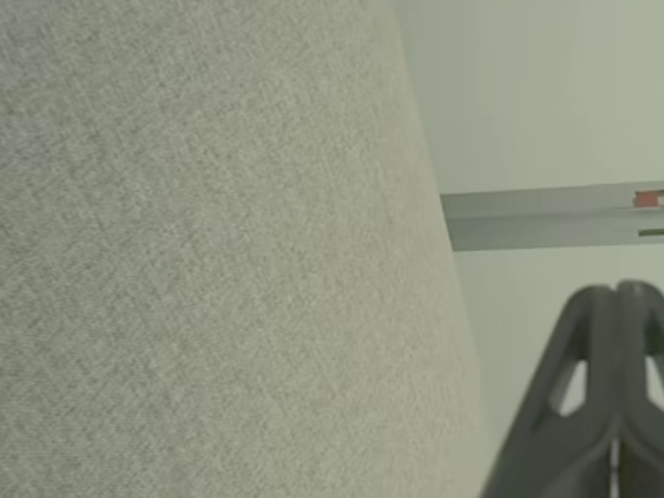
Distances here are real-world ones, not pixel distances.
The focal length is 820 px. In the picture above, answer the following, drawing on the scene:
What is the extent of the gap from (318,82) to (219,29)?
6.7cm

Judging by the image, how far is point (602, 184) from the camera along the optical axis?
2.559 feet

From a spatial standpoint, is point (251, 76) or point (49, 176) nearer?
point (49, 176)

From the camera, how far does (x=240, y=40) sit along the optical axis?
0.969ft

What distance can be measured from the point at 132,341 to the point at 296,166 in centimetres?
10.7

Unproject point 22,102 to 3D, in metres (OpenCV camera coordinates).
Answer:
(-0.068, -0.034, 0.215)

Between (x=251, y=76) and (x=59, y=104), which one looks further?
(x=251, y=76)

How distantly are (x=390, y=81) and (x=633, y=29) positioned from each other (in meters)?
0.376

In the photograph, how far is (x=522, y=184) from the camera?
0.813 m

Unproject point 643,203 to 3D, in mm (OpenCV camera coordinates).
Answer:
(304, -48, 771)

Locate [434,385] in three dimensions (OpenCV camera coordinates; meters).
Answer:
(0.056, 0.076, 0.460)

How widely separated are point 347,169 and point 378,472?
0.138 m

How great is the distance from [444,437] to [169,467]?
0.247 meters

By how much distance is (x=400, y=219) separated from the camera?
42.3 cm

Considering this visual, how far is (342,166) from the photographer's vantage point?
0.361m

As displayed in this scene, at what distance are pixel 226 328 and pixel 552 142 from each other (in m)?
0.569

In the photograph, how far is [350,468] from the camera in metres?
0.353

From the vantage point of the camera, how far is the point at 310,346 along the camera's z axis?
32.9 cm

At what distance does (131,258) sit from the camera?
244 millimetres

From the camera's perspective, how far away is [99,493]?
0.232 m
